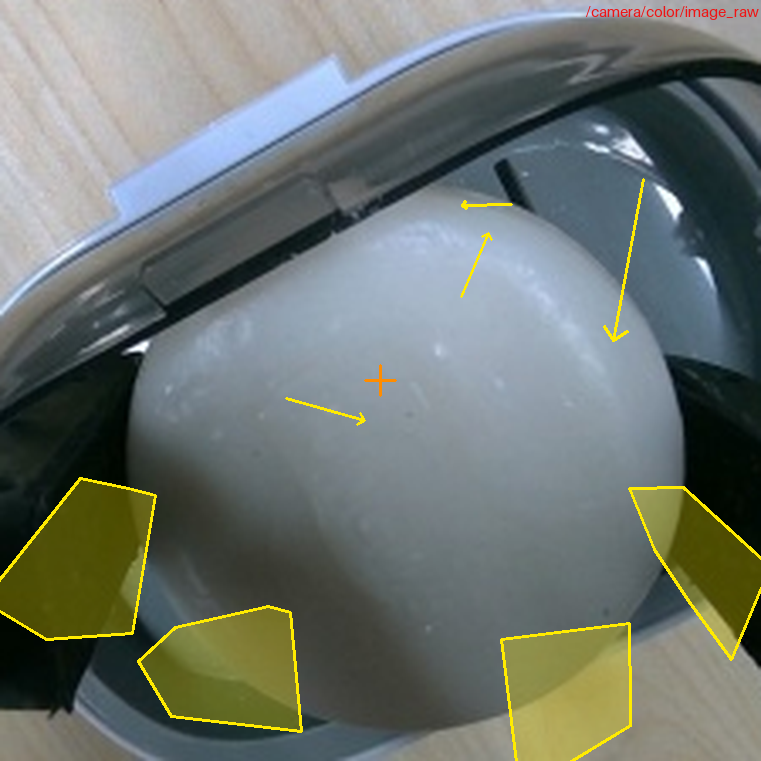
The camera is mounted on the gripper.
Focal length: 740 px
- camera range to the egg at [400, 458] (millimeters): 75
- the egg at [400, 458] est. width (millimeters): 61
